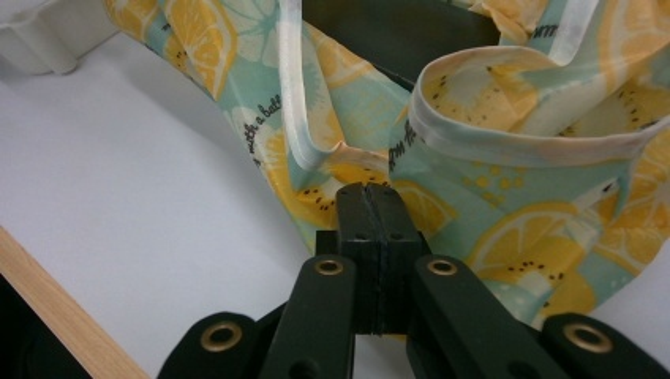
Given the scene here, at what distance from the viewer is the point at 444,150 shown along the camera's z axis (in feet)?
0.308

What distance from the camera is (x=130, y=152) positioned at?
184 mm

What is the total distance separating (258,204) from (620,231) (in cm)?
13.4

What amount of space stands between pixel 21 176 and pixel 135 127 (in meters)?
0.063

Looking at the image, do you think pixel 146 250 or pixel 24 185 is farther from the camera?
pixel 24 185

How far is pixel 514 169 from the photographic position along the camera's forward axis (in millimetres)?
94

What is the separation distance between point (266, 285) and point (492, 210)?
8.9 cm

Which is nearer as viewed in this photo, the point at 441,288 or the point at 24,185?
the point at 441,288

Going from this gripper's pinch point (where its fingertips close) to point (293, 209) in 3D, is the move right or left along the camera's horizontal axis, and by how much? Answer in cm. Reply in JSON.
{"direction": "left", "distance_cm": 2.3}

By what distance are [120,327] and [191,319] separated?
0.096 feet

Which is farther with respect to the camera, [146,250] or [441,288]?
[146,250]

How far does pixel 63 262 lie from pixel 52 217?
1.14 inches

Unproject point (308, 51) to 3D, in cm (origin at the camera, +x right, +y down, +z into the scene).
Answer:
(-1.0, -5.4, 13.4)

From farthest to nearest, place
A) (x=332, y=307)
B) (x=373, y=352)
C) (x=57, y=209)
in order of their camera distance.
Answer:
(x=57, y=209) > (x=373, y=352) > (x=332, y=307)

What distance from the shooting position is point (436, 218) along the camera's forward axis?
93mm

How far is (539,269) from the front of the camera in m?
0.101

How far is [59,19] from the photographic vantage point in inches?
8.35

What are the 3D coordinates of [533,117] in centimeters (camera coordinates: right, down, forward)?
(5.6, -2.0, 9.5)

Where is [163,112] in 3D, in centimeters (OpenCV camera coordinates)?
(-9.9, -4.5, 19.9)

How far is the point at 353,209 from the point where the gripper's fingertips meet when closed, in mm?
18

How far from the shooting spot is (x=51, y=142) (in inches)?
7.65

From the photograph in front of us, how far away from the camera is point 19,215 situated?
17.0 cm

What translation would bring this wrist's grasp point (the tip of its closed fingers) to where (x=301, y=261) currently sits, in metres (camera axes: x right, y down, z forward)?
(-0.023, 0.022, 0.032)

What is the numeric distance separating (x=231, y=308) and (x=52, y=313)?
0.256 feet

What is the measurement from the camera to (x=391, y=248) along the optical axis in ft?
0.260

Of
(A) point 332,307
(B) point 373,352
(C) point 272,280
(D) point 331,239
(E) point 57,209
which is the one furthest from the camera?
(E) point 57,209

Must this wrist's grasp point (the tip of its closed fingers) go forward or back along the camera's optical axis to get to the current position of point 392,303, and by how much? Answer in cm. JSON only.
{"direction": "back", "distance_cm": 3.1}
